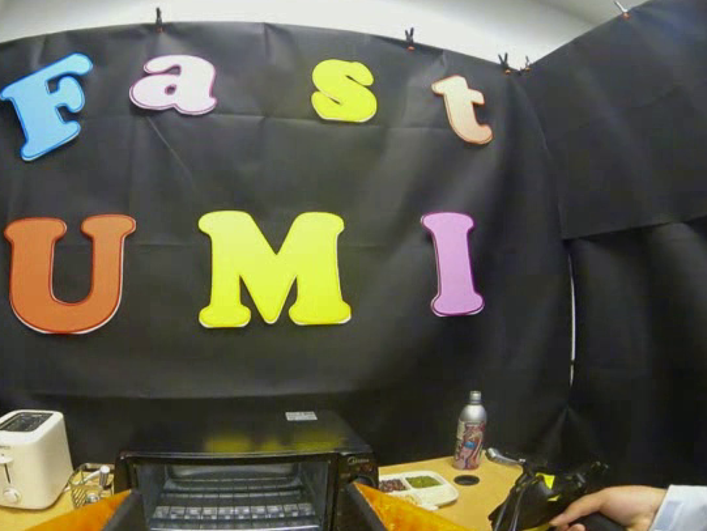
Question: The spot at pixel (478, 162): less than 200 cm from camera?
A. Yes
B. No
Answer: A.

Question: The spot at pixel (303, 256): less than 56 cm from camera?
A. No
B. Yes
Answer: A.

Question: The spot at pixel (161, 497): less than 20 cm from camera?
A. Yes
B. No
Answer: B.

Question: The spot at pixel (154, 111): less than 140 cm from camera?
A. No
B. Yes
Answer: B.

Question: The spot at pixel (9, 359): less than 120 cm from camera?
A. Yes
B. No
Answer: A.

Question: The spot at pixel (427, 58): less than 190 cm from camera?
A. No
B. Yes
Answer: B.

